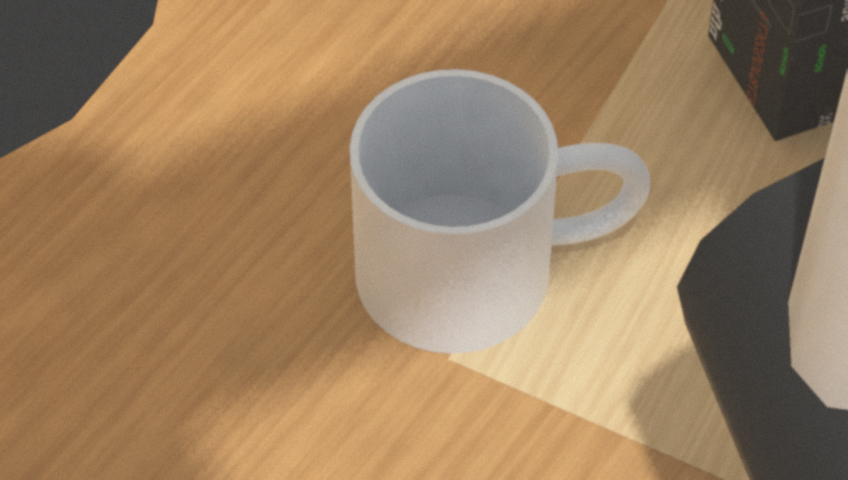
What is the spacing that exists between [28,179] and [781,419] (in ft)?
1.34

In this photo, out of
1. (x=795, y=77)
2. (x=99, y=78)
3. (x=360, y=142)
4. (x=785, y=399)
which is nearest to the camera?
(x=99, y=78)

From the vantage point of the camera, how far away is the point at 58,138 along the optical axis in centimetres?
94.1

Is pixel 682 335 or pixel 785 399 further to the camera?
pixel 682 335

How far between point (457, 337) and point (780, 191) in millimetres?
255

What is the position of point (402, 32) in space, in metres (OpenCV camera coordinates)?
(-0.009, -0.086, 0.974)

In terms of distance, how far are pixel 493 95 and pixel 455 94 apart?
0.049 ft

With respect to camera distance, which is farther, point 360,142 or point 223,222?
point 223,222

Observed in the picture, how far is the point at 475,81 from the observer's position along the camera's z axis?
0.86 meters

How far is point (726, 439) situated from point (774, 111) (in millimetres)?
145

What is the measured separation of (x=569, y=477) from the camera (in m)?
0.85

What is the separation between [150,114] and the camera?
949 millimetres

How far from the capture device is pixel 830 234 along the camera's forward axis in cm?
56.8

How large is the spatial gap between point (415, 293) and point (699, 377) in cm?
11.2

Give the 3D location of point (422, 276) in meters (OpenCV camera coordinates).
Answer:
(-0.001, 0.013, 0.843)

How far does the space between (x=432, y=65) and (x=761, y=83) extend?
13.4 centimetres

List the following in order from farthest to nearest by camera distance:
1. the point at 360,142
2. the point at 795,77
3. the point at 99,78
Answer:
the point at 795,77, the point at 360,142, the point at 99,78

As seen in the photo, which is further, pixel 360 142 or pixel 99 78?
pixel 360 142

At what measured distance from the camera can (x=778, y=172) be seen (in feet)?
3.05

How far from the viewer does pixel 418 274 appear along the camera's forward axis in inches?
33.18

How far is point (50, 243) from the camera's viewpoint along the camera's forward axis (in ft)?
2.99

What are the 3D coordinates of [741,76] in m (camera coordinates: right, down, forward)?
(0.128, -0.066, 0.950)

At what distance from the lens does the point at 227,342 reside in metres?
0.88
